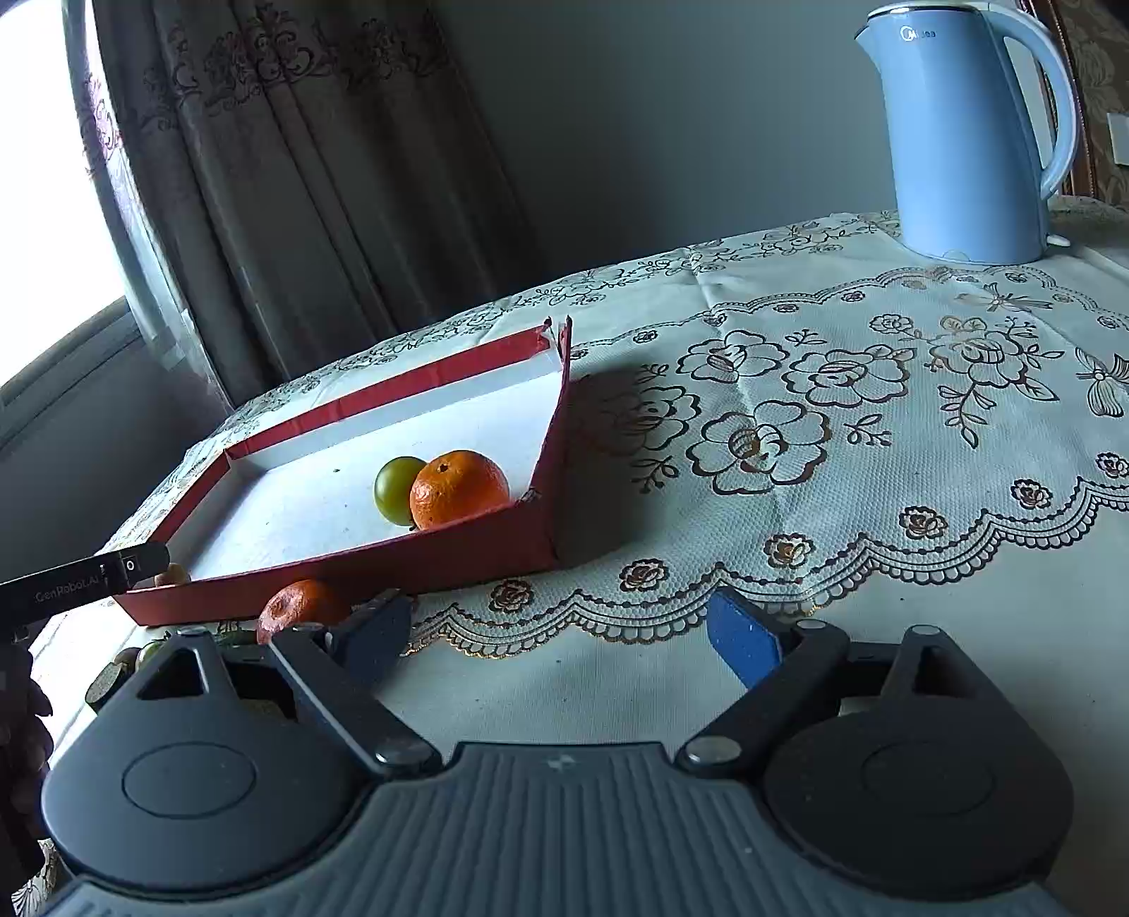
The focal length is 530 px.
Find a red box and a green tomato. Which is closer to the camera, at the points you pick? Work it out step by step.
Red box: at (495, 393), depth ~ 35.8 cm
Green tomato: at (397, 475), depth ~ 25.0 cm
Compare the depths: 25.0 < 35.8
Closer: green tomato
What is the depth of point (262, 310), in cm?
73.5
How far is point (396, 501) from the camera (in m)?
0.249
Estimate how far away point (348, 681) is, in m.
0.073
